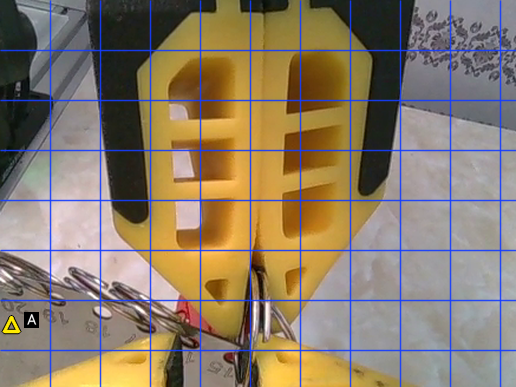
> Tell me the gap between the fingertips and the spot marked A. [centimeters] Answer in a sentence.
Distance is 5.3 centimetres.
